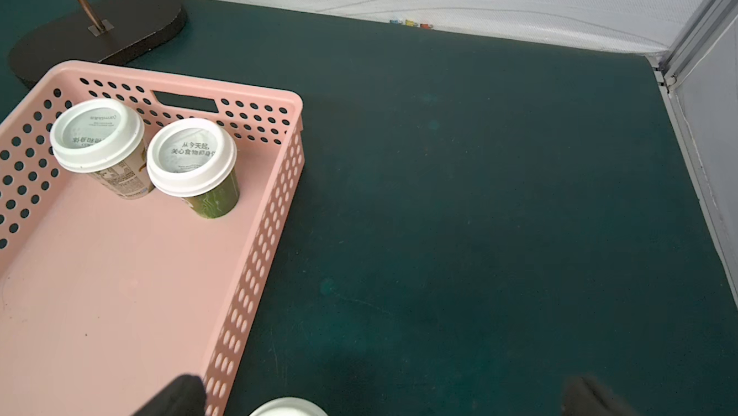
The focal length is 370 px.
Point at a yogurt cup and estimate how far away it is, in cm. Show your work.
Position in the image: (191, 151)
Opposite edges: (178, 197), (221, 127)
Span in the image = sqrt((221 - 178)^2 + (197 - 127)^2) = 82 px
Physical span ≈ 6.9 cm
Distance = focal length * physical span / span in the image = 370 * 6.9 / 82 = 31.1 cm
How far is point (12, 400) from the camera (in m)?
0.291
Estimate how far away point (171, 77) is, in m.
0.366
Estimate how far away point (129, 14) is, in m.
0.528
